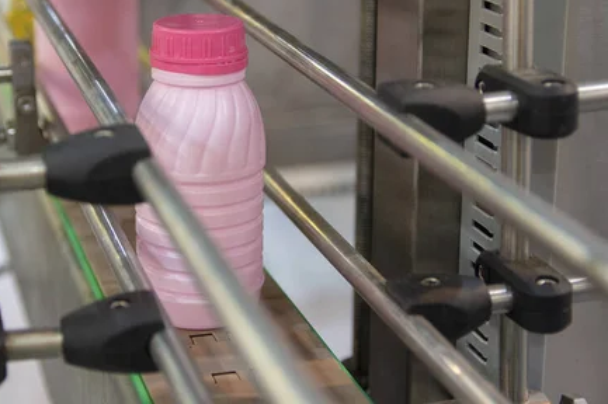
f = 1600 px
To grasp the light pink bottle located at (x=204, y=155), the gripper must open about 4.7 centimetres.
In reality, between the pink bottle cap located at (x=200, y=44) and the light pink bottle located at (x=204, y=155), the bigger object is the light pink bottle.
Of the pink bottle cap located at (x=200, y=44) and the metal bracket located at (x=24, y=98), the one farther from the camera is the metal bracket.
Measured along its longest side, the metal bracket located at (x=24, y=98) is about 6.8 centimetres.
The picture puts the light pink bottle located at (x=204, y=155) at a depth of 70.6 centimetres.
